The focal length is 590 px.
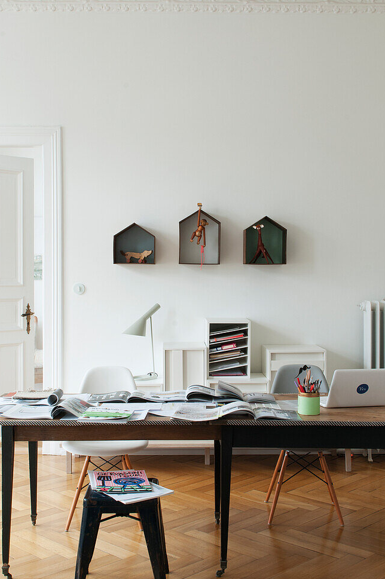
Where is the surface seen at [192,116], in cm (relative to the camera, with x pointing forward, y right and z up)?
(470, 0, 139)

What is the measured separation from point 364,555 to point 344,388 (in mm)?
883

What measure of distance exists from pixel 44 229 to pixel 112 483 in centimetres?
264

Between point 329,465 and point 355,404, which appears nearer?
point 355,404

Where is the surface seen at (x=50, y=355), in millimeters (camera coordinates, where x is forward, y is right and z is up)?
(4740, -1140, -532)

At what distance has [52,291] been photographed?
4719mm

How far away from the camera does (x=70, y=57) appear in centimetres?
468

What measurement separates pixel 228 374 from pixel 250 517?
125cm

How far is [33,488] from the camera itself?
3.38 m

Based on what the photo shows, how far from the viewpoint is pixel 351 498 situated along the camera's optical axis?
3.78 metres

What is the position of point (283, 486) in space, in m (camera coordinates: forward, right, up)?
(4.02, 0.62, -1.34)

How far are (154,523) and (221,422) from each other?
52 cm

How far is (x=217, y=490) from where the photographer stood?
3386 millimetres

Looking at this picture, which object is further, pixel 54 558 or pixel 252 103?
pixel 252 103

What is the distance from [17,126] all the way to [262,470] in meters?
3.27

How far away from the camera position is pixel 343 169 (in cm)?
475

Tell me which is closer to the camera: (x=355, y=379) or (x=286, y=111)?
(x=355, y=379)

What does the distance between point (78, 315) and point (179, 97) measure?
1.94m

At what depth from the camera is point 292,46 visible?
471 cm

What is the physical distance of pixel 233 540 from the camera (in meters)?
3.18

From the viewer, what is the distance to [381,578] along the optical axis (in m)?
2.76
